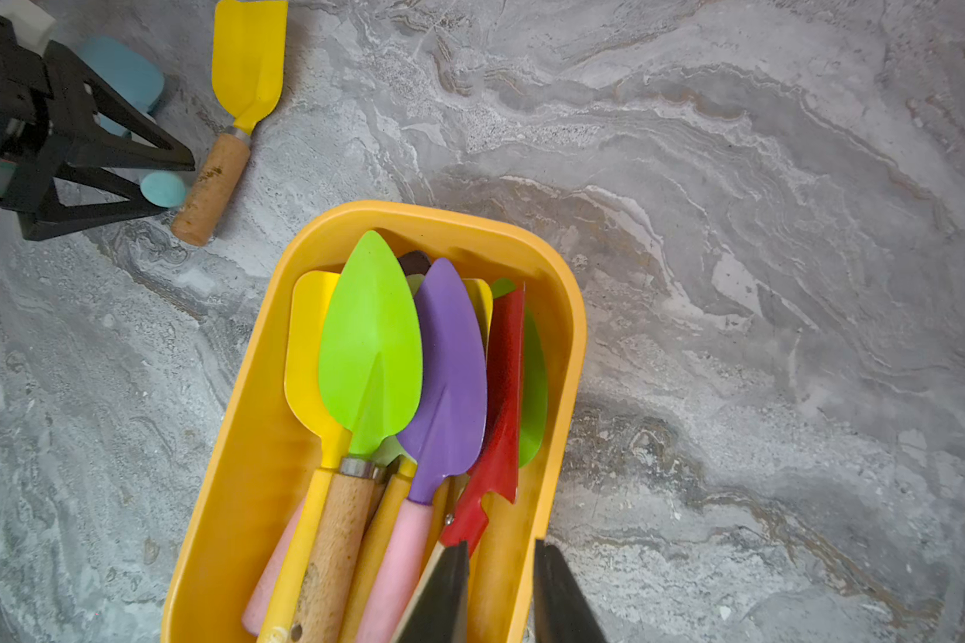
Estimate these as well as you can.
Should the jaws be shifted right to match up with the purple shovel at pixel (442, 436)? no
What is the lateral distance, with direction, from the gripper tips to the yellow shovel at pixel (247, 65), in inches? 8.0 inches left
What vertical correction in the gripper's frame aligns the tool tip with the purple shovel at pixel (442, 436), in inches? 1.5 inches down
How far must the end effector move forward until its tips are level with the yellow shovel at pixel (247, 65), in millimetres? 300 millimetres
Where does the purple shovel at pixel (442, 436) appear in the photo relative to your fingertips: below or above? above
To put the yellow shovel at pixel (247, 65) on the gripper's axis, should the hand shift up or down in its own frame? up
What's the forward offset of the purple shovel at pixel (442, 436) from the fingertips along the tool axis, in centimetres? 9.2 centimetres
